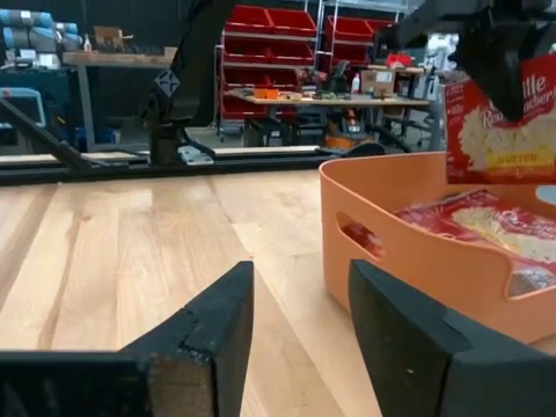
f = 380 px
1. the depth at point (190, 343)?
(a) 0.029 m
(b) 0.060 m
b
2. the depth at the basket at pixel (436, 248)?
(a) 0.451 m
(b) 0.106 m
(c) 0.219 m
c
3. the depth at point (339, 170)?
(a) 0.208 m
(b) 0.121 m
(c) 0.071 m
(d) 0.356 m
d
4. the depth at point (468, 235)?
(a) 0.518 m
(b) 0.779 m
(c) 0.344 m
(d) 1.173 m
c
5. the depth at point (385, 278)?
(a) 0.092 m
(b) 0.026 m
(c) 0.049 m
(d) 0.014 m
a
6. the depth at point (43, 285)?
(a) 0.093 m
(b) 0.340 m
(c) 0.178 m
b
